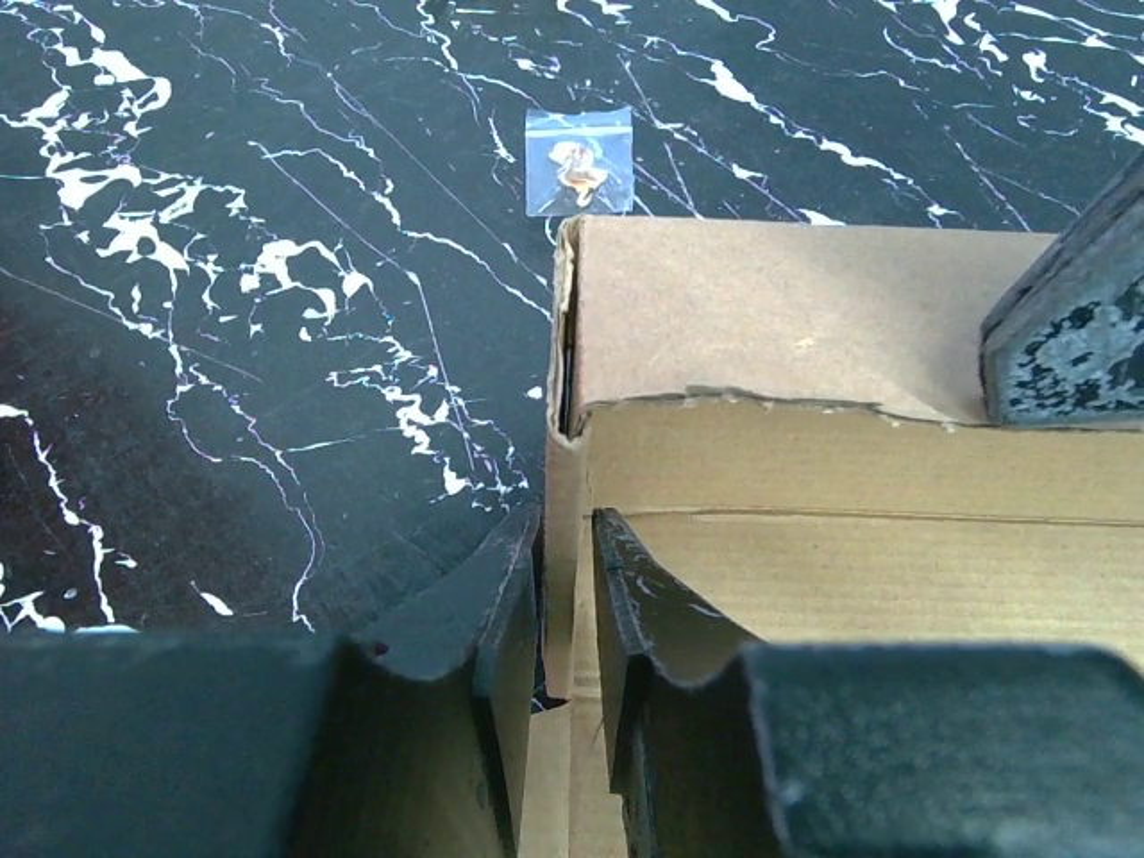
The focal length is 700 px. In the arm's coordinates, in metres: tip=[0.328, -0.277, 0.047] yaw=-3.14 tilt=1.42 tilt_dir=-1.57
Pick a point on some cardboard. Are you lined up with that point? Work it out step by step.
Cardboard: pixel (764, 388)
Where the gripper would land if lowered straight down: (565, 525)
Error right in the image ≈ 0.027 m
Error up in the image ≈ -0.006 m (as if seen from straight overhead; perspective puts the point's pixel above the landing spot)
Image right, in the arm's axes = (cos(yaw), sin(yaw)) = (cos(-3.14), sin(-3.14)) = (-1.000, -0.002)
Image up, in the arm's axes = (-sin(yaw), cos(yaw)) = (0.002, -1.000)
Move = error right × image right + error up × image up = 0.027 × (-1.000, -0.002) + (-0.006) × (0.002, -1.000) = (-0.027, 0.006) m
Goal = tip + move = (0.328, -0.277) + (-0.027, 0.006) = (0.301, -0.271) m
Distance to move = √((-0.027)² + 0.006²) = 0.028 m
Lined up (within 0.02 m)? 0.028 ≥ 0.02, so no
